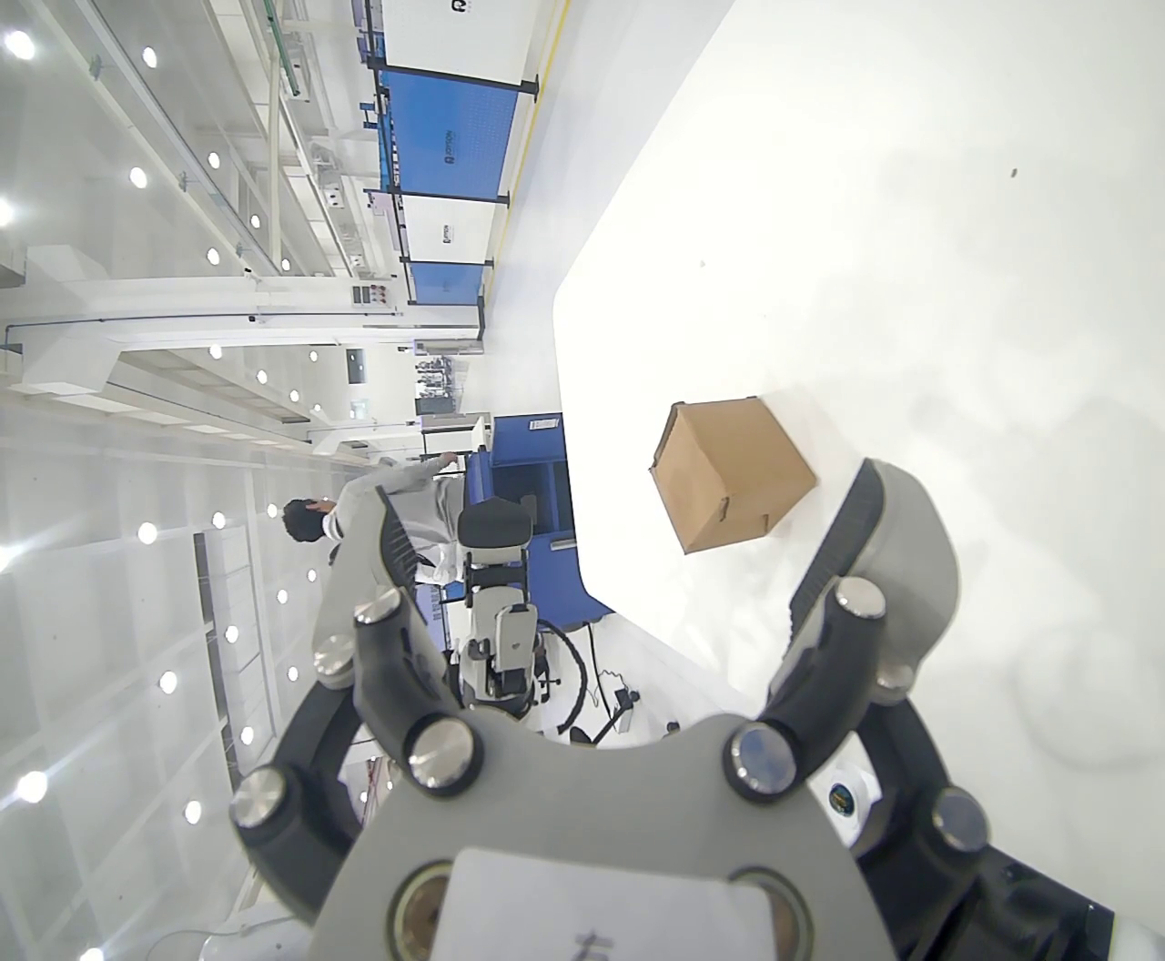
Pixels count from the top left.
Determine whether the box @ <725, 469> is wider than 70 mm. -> Yep.
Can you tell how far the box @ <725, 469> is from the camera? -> That's 0.309 m.
